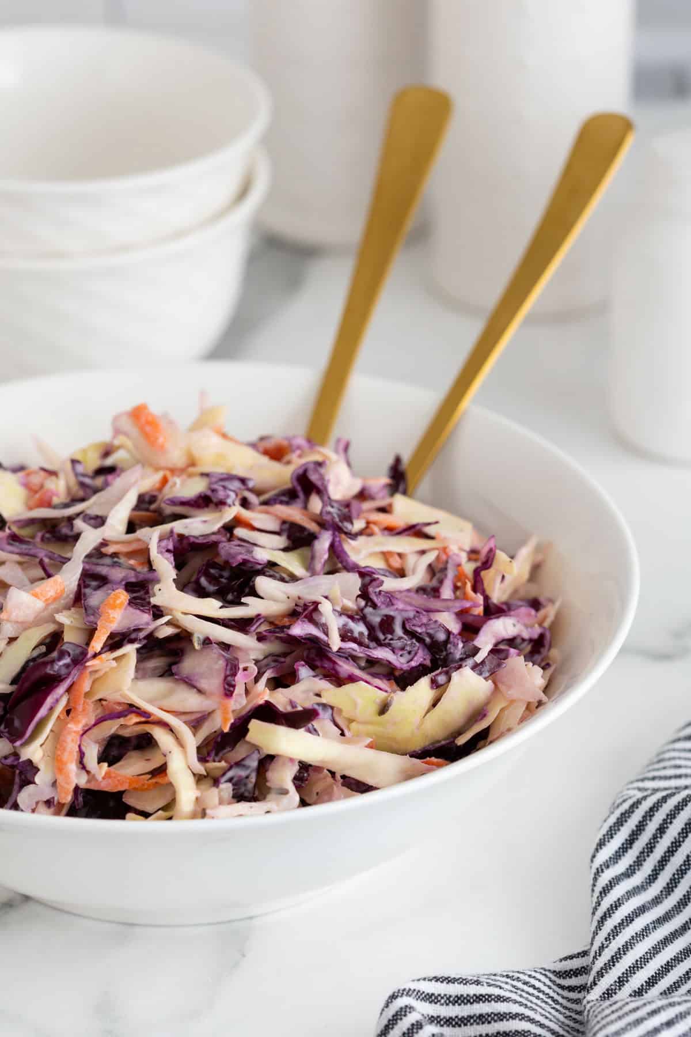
What's the range from the camera to the shredded carrot located at (72, 740)? (Unit: cm)
About 52.6 centimetres from the camera.

What's the actual width across the shredded carrot located at (72, 740)? (Unit: cm)
Maybe 0.5 centimetres.

So how far is the shredded carrot located at (72, 740) from the gold serving spoon located at (531, 271)? (Unit: cm)
That's roughly 27.0 centimetres.

How far into the scene is the gold serving spoon located at (531, 271), counting from the camera? (Unit: cm)
It's roughly 69.7 centimetres from the lens.

